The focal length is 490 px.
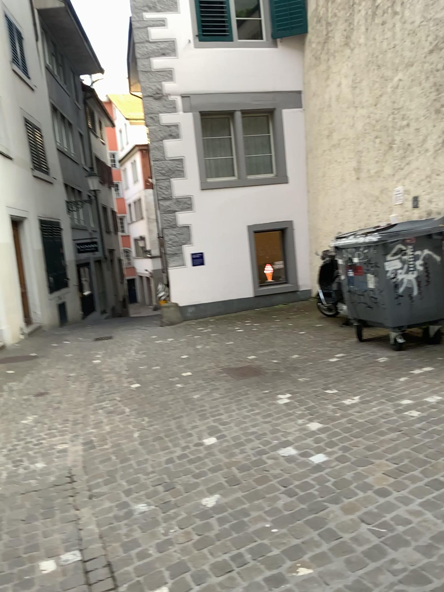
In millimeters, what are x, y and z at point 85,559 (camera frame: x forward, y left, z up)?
(2445, 672, -1341)

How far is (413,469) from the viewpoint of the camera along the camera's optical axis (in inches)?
105

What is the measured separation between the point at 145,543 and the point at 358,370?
2788 mm

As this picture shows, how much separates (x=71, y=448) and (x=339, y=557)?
7.90 ft

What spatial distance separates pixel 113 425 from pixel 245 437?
131cm

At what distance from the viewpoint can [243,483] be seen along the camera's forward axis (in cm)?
287

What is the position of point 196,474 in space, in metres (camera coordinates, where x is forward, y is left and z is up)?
(3.10, 0.15, -1.16)

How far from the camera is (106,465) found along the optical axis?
11.4ft

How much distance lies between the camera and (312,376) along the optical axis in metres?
4.72

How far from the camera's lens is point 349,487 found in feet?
8.54

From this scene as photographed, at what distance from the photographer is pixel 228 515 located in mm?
2557

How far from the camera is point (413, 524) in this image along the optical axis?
221 cm

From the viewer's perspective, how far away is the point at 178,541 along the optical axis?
7.97ft

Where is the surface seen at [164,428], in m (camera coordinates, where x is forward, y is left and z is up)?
(4.02, 0.46, -1.13)

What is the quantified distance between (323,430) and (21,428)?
2.66 meters

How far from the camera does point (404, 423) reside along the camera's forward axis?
128 inches
